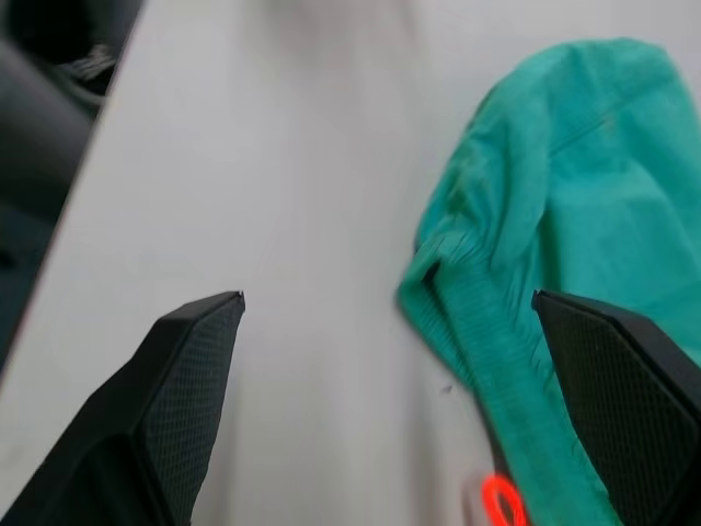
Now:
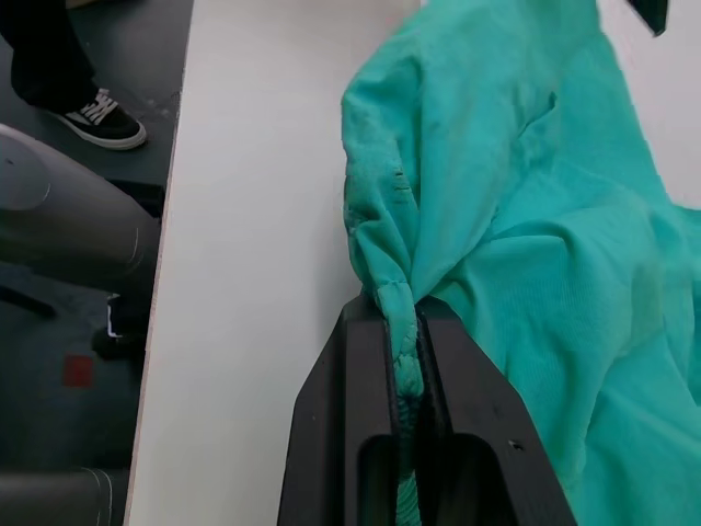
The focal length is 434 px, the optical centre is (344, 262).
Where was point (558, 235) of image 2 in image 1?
moved
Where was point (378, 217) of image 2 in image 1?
moved
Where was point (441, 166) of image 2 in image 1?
moved
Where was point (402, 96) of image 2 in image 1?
moved
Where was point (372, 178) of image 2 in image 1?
moved
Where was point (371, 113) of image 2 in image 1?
moved
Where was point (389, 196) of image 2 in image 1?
moved
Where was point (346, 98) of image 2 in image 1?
moved
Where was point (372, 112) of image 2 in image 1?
moved
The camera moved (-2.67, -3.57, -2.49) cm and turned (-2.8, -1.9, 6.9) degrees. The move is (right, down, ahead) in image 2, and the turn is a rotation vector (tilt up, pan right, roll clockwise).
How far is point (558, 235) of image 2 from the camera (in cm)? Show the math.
In image 1: it moved, so can't triangulate
Depth ≈ 11.5 cm
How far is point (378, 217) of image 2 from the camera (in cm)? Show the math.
In image 1: it moved, so can't triangulate
Depth ≈ 9.1 cm
